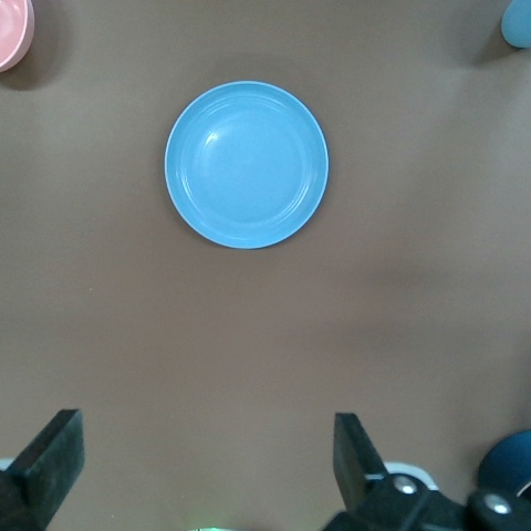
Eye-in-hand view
Input: Measure the gap from the fingertips to the blue plate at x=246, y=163. I need it in centimetres.
Output: 42.0
